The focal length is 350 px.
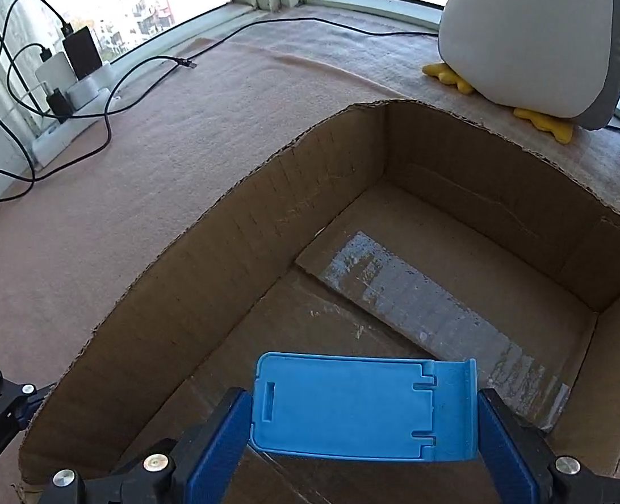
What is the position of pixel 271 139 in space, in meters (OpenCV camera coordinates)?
(-0.031, -0.087, 0.261)

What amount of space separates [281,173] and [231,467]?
0.120 metres

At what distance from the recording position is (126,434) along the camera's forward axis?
0.467ft

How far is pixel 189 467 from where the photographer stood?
2.76 inches

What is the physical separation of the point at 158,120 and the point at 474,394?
35.7 cm

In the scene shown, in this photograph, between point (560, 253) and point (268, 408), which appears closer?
point (268, 408)

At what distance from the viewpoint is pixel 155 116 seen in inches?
12.90

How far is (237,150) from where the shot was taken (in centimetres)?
26.1

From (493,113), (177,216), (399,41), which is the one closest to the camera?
(177,216)

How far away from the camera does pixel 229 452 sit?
0.089m

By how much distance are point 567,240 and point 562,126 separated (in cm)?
16.8

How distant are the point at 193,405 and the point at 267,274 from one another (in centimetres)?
7.6

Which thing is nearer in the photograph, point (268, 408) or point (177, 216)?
point (268, 408)

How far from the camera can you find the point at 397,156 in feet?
0.638

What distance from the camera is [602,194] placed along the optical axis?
0.640 feet

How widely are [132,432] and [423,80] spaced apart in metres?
0.350

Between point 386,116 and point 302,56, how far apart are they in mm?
233

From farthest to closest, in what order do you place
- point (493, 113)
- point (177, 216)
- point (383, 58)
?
point (383, 58) > point (493, 113) > point (177, 216)

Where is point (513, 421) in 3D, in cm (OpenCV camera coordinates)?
(5.7, 4.7, 7.8)

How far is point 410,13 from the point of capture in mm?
376

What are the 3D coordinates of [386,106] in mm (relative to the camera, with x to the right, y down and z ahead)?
(37, -77, 170)

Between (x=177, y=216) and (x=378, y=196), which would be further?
(x=177, y=216)

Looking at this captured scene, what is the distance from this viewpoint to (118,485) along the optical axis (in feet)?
0.210
